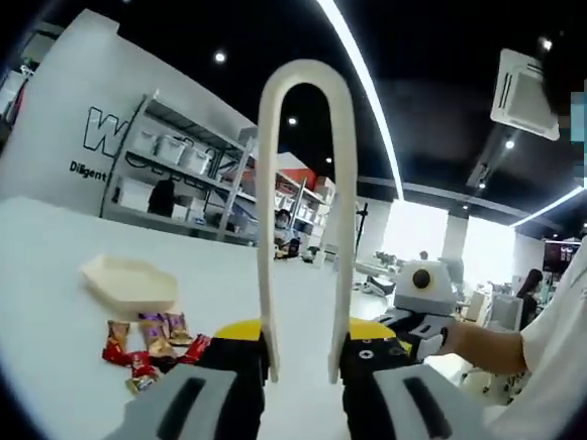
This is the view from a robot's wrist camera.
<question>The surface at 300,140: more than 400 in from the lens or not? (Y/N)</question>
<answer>N</answer>
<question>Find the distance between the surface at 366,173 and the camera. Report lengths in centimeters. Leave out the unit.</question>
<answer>512.1</answer>
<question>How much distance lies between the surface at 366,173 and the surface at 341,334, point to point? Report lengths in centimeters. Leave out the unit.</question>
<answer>550.5</answer>
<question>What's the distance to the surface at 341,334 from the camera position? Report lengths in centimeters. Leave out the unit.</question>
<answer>7.6</answer>
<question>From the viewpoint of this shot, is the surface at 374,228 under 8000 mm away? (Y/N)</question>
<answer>Y</answer>
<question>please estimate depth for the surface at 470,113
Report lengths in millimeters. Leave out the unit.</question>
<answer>1756</answer>
